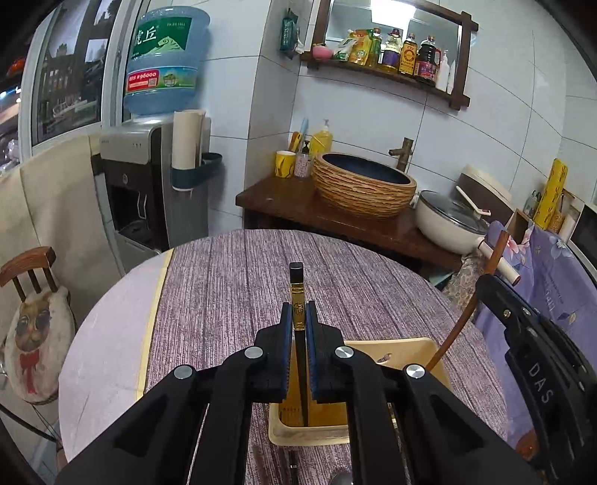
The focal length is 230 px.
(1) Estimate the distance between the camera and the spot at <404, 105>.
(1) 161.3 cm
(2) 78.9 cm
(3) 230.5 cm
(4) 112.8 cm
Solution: (2)
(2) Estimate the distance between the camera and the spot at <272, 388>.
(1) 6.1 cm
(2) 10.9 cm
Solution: (1)
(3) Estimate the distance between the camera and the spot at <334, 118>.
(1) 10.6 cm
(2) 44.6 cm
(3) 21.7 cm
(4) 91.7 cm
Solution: (4)
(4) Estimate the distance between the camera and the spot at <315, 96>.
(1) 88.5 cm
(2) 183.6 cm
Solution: (1)
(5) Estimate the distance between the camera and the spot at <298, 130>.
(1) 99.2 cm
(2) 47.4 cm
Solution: (1)
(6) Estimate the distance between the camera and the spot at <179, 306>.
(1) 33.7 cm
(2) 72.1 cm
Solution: (1)
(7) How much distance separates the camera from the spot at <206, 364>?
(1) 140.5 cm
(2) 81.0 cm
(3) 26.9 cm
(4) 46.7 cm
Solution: (3)
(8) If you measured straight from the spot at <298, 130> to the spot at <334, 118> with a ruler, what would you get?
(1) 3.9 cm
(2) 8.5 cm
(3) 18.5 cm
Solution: (3)
